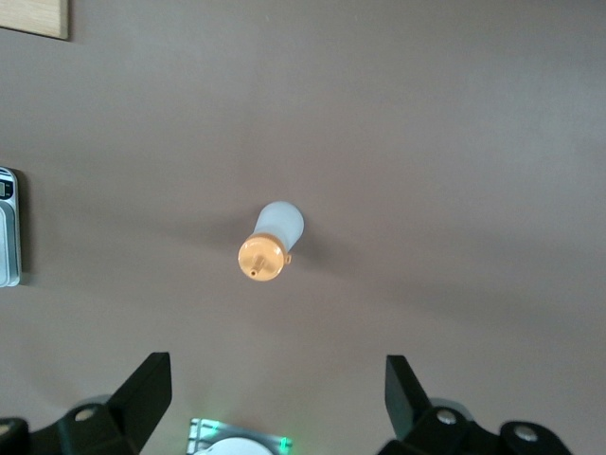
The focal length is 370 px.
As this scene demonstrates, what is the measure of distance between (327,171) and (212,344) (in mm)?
361

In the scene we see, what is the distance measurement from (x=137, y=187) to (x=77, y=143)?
11.1cm

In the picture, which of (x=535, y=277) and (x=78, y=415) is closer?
(x=78, y=415)

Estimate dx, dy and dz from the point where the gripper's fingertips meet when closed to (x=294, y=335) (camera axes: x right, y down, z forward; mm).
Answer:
(-7, 119, 456)

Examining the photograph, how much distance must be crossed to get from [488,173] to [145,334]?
2.026ft

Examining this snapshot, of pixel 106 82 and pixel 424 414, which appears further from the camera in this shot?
pixel 106 82

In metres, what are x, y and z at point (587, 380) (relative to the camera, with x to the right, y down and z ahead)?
(0.463, 0.249, 0.597)

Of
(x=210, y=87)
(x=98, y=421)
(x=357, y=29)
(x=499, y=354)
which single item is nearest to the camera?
(x=98, y=421)

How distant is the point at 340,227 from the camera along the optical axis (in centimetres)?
56.0

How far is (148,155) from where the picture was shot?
0.554m

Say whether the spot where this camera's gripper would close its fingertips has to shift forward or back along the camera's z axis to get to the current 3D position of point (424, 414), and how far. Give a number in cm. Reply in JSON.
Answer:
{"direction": "back", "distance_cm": 5.5}

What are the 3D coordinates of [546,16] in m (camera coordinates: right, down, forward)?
(0.305, -0.268, 0.459)

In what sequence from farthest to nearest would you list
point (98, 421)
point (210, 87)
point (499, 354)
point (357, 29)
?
1. point (499, 354)
2. point (210, 87)
3. point (357, 29)
4. point (98, 421)

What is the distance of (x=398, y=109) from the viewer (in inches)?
19.87

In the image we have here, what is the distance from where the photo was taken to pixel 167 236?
0.588 m

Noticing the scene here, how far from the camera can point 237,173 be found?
0.550 meters

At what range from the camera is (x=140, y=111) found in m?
0.536

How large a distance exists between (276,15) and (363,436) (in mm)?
706

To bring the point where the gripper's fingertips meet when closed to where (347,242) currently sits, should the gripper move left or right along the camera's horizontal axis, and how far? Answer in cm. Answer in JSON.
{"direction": "right", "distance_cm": 7.5}

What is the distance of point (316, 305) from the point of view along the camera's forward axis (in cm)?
60.1

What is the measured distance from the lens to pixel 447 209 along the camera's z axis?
0.538 meters

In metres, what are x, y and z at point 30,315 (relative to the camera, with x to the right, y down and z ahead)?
(-0.495, 0.155, 0.654)

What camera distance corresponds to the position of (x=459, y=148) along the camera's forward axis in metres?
0.513

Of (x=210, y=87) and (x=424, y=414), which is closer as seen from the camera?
(x=424, y=414)

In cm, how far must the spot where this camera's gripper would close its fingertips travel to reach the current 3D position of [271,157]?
41.1

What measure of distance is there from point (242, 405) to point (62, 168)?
1.668ft

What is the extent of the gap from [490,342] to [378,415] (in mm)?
234
